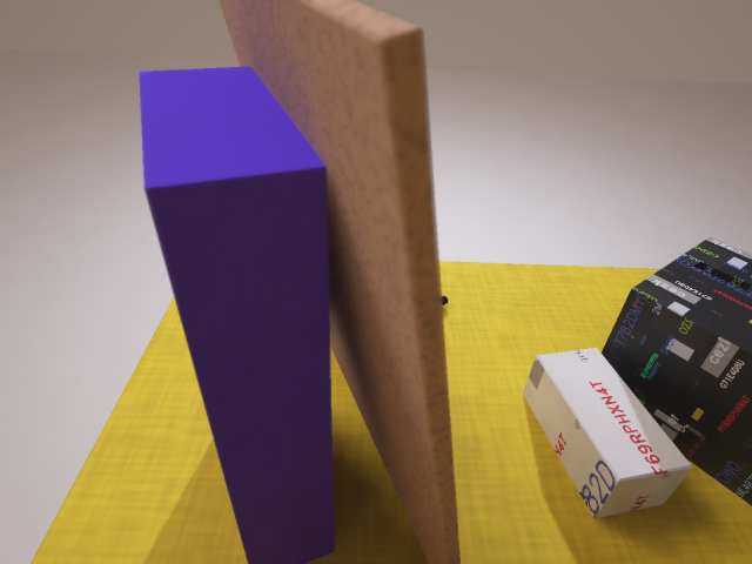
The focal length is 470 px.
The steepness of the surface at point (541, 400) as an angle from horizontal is 90°.
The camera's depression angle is 37°.
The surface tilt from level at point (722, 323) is 0°.
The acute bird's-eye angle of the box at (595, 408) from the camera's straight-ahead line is 14°.
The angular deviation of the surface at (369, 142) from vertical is 12°.
